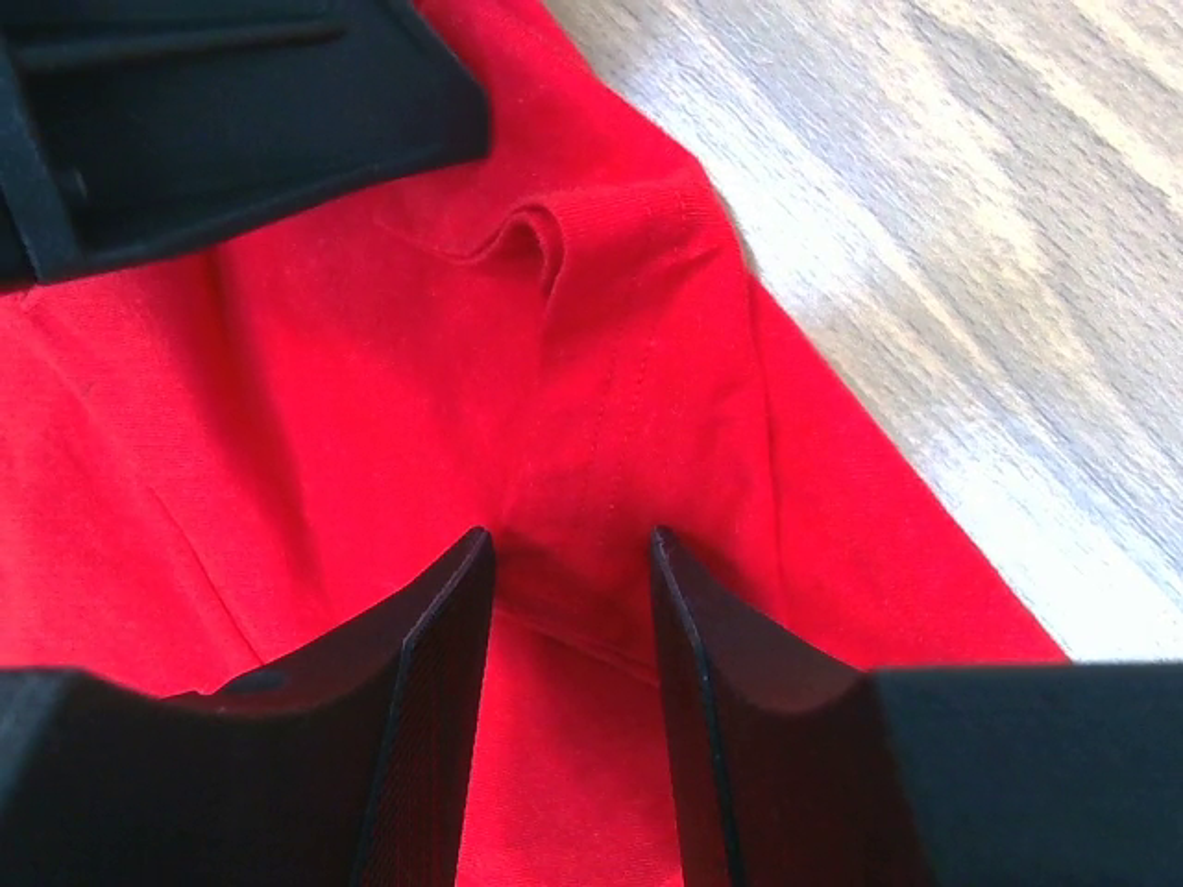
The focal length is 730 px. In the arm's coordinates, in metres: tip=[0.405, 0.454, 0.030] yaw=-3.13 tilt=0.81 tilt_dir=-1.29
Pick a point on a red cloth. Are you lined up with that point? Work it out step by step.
Red cloth: pixel (527, 342)
Where the gripper would land if lowered vertically: (567, 543)
Error right in the picture ≈ -0.008 m
Error up in the picture ≈ 0.041 m
Picture right, in the arm's axes = (cos(yaw), sin(yaw)) = (cos(-3.13), sin(-3.13)) = (-1.000, -0.012)
Picture up, in the arm's axes = (-sin(yaw), cos(yaw)) = (0.012, -1.000)
Move = error right * picture right + error up * picture up = -0.008 * (-1.000, -0.012) + 0.041 * (0.012, -1.000) = (0.008, -0.041) m
Target = tip + move = (0.405, 0.454) + (0.008, -0.041) = (0.413, 0.413) m
Length of the move = sqrt(0.008^2 + (-0.041)^2) = 0.042 m
Lined up (within 0.02 m)? 0.042 >= 0.02, so no
